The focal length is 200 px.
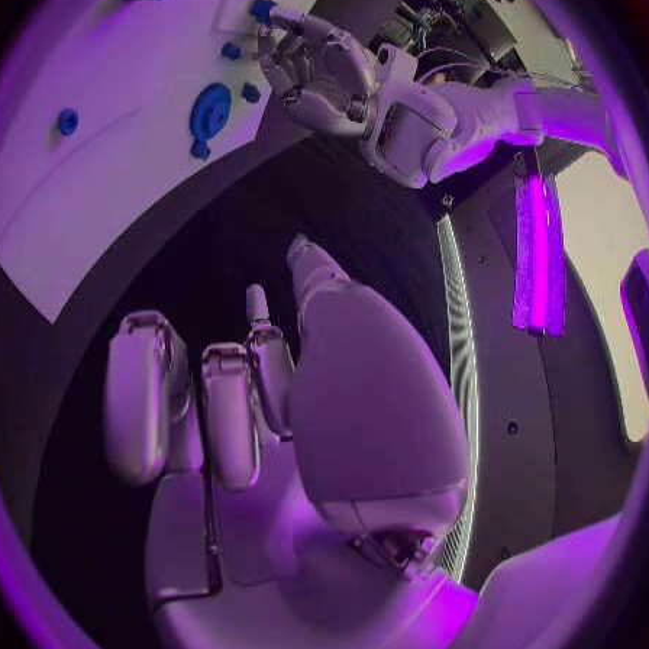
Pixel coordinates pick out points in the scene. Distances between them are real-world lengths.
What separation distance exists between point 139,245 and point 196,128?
146mm

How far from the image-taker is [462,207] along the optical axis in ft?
6.449

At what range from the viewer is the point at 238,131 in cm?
23.4

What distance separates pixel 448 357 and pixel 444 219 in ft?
5.404

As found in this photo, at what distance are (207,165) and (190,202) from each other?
0.184 ft

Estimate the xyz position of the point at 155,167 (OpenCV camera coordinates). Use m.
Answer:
(-0.179, -0.138, 0.134)

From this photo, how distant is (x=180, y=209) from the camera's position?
0.764 ft

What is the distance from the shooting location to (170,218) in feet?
0.723

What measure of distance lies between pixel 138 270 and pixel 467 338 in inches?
69.44

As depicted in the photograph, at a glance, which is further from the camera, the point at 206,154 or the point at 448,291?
the point at 448,291

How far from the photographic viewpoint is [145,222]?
171mm

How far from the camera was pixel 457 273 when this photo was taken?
5.365 feet

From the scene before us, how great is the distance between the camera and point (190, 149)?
0.554 feet

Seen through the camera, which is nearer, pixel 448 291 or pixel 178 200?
pixel 178 200

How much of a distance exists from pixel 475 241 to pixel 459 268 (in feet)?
1.165

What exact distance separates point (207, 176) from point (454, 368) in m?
1.593

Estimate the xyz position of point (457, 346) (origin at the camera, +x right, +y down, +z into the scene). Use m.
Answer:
(1.026, 0.136, 1.317)

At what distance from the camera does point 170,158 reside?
0.147 meters

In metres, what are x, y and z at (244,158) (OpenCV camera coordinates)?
(-0.161, -0.277, 0.327)

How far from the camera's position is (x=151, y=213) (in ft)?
0.571
